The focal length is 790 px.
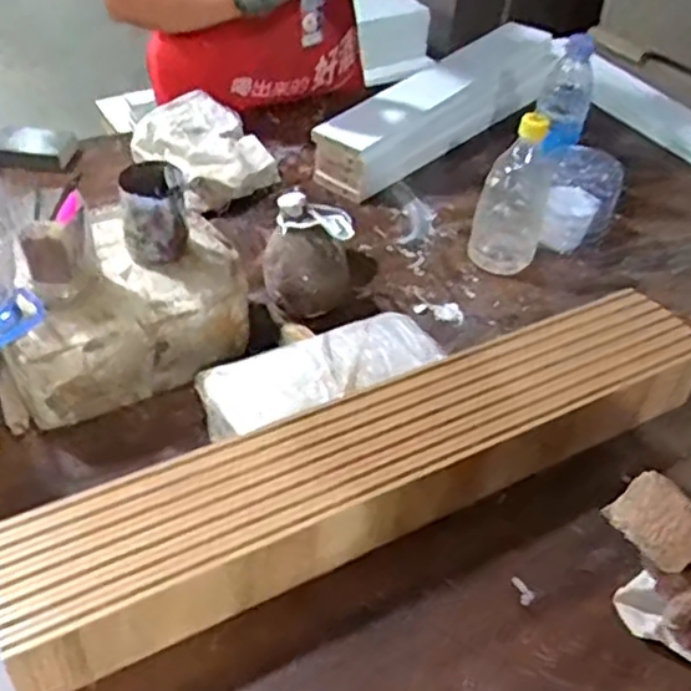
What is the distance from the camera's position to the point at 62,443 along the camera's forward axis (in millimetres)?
718

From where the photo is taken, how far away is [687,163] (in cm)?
112.5

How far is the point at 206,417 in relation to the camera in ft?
2.42

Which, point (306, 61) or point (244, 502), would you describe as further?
point (306, 61)

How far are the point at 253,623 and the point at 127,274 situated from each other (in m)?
0.35

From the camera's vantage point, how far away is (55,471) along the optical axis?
0.69 metres

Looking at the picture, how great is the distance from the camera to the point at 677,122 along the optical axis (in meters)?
1.18

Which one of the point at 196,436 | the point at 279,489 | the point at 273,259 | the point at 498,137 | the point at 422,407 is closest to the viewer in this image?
the point at 279,489

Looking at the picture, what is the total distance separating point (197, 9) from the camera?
1066mm

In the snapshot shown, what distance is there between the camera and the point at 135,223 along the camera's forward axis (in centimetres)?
73.3

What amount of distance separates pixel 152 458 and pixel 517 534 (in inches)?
13.02

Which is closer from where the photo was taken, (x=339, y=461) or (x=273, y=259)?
(x=339, y=461)

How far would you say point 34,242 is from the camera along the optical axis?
2.181 ft

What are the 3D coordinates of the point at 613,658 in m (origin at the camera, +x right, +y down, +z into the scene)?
(0.202, 0.236, 0.596)

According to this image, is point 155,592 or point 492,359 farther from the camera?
point 492,359

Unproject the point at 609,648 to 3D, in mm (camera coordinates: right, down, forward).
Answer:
(201, 231, 603)

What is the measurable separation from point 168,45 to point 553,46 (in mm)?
569

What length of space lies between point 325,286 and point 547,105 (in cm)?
37.0

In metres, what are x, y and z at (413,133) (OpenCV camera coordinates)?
(0.099, -0.306, 1.166)

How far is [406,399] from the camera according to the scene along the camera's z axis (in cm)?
66.7

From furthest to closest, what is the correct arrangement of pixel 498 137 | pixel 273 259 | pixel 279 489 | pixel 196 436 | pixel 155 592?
1. pixel 498 137
2. pixel 273 259
3. pixel 196 436
4. pixel 279 489
5. pixel 155 592

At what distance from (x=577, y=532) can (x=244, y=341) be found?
0.35m

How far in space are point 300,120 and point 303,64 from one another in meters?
0.09
